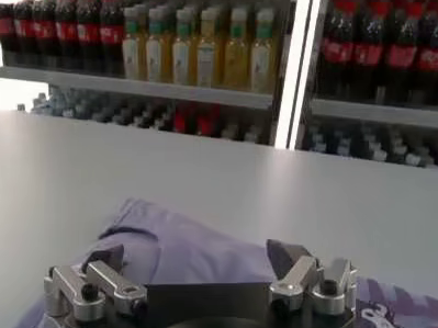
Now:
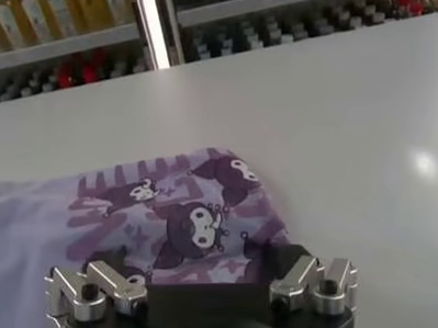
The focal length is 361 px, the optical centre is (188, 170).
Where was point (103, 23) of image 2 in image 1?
[238, 85]
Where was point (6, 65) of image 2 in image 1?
[134, 91]
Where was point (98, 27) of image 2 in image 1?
[231, 87]
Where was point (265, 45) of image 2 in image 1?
[387, 158]
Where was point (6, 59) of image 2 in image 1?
[133, 86]
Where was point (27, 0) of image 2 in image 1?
[179, 44]
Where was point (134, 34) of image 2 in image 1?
[264, 104]
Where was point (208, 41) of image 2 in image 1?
[324, 132]
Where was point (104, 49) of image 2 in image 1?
[222, 107]
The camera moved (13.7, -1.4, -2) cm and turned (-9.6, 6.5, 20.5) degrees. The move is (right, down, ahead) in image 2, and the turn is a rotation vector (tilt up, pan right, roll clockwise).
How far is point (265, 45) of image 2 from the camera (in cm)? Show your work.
Same point in image 1: (387, 158)
Lens distortion: small
With the camera's turn undone = (387, 158) rotated by (9.6, -6.5, -20.5) degrees = (316, 39)
Shift in x = 316 - 265 = 51 px
Pixels from centre = 316 - 188 = 128 px
Depth = (focal length * move right - pixels from centre * move ahead) / shift = (361 * 13.7 - 128 * (-2)) / 51 = (4945.7 - (-256)) / 51 = 5201.7 / 51 = 102.0 cm
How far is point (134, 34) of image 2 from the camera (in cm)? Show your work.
Same point in image 1: (264, 104)
Lens distortion: small
With the camera's turn undone = (264, 104) rotated by (9.6, -6.5, -20.5) degrees = (186, 25)
Shift in x = 186 - 134 = 52 px
Pixels from centre = 186 - 188 = -2 px
Depth = (focal length * move right - pixels from centre * move ahead) / shift = (361 * 13.7 - (-2) * (-2)) / 52 = (4945.7 - 4) / 52 = 4941.7 / 52 = 95.0 cm
